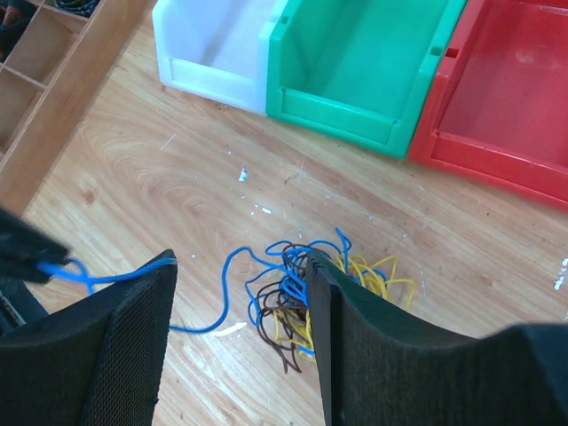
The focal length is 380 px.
Prompt: The white bin at column 212, row 33 is where the bright green bin at column 356, row 49 has to end up. Which way does it move, left or right?
(1) left (2) right
Response: 1

Prompt: Would the fingertips end up beyond the white bin at column 212, row 33 if the gripper moved forward exactly 20 cm?
(1) Yes (2) No
Response: 2

Prompt: is the robot hand on the right or left of the red bin at column 528, row 123 in this shot?
(1) right (2) left
Response: 2

Prompt: Quick check: if the gripper pushes 20 cm straight ahead, do the fingertips go beyond the bright green bin at column 356, row 49?
(1) No (2) Yes
Response: 1

Prompt: Quick check: if the gripper pushes 28 cm straight ahead, do the fingertips stop short of the red bin at column 528, row 123?
(1) No (2) Yes
Response: 1

Prompt: To bring the white bin at column 212, row 33 over to the red bin at column 528, row 123, does the robot need to move it down or up in the image?
(1) down (2) up
Response: 1

